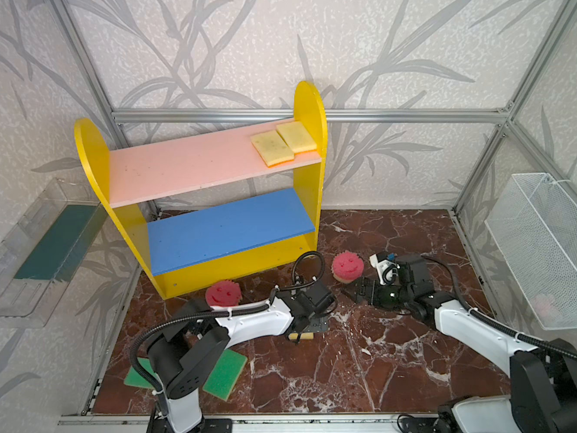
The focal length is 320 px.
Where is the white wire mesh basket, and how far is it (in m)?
(557, 274), 0.801 m
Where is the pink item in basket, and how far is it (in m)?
(549, 313), 0.733 m
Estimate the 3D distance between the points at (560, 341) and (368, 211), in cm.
81.2
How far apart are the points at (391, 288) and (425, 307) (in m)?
0.125
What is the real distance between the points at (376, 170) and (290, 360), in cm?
71.6
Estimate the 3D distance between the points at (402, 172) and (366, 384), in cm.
73.4
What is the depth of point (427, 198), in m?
1.259
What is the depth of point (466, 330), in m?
0.566
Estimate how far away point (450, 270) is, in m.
0.739
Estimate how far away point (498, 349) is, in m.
0.498
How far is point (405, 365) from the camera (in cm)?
86.2
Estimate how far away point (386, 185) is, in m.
1.213
